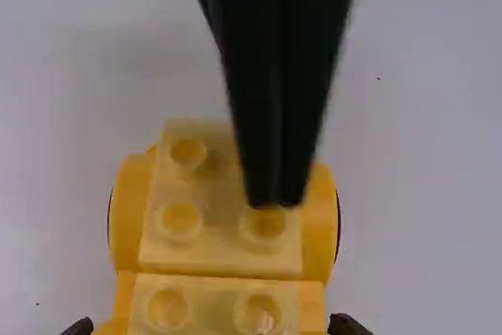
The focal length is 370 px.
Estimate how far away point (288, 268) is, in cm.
7.3
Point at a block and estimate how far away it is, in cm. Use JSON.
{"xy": [202, 230], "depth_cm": 7.5}
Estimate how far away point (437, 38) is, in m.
0.16
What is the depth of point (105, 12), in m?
0.17
